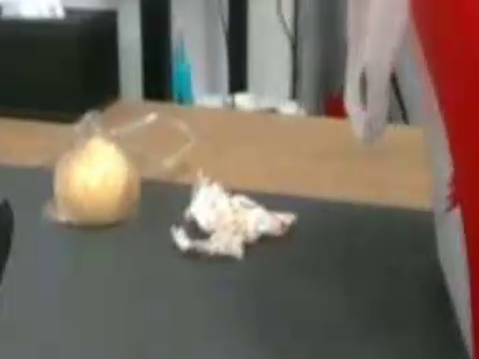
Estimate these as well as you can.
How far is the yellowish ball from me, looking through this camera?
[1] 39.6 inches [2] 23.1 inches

[2] 23.1 inches

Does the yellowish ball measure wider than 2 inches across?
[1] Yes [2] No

[1] Yes

